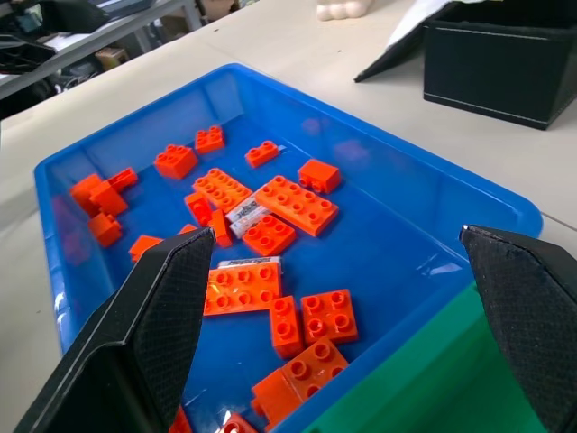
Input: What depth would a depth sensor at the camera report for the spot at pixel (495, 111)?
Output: roughly 30.9 centimetres
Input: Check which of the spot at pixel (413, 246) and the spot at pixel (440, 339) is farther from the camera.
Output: the spot at pixel (413, 246)
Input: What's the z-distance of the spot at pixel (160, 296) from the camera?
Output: roughly 6.6 centimetres
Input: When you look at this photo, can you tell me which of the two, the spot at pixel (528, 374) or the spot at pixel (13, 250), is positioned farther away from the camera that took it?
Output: the spot at pixel (13, 250)
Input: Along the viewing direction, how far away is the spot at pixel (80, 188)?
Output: roughly 33.1 centimetres
